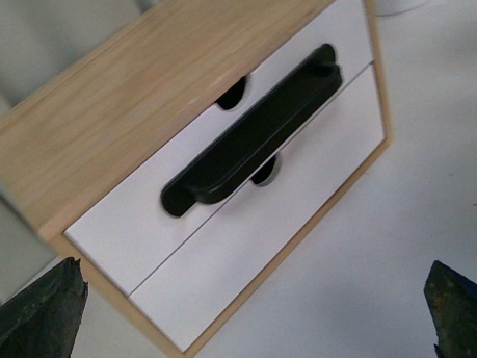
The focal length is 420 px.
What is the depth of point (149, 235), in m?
0.306
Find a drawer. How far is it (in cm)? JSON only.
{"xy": [187, 291], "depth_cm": 35.5}
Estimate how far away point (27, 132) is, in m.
0.395
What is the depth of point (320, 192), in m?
0.431
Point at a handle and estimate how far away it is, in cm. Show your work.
Pixel: (249, 143)
Edge pixels: (171, 214), (336, 63)
Apparent size = √((336 − 171)² + (214 − 63)²) = 224 px
Real size ≈ 17.9 cm
Distance = focal length × real size / apparent size = 420 × 17.9 / 224 = 33.6 cm
